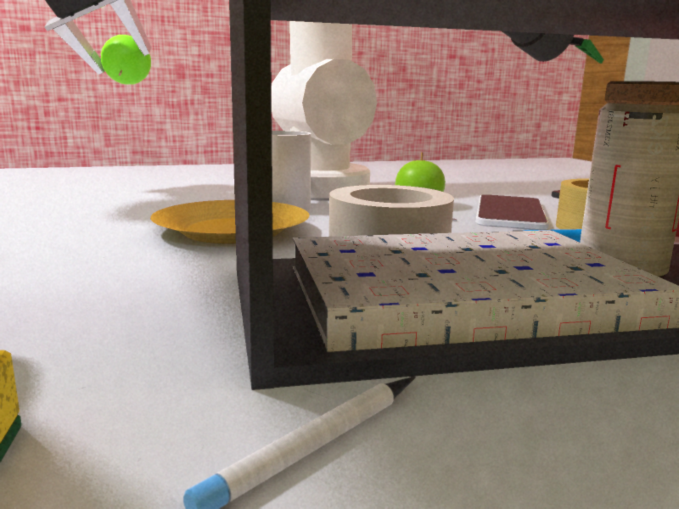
dist the book at 472,288 to the jar at 635,176 - 163 mm
closest between the spot at pixel 501,76 and the spot at pixel 676,253 - The spot at pixel 676,253
camera-to-jar at 635,176 distance - 395 mm
depth to the book at 472,288 - 325 mm
the spot at pixel 477,386 range from camera - 288 mm
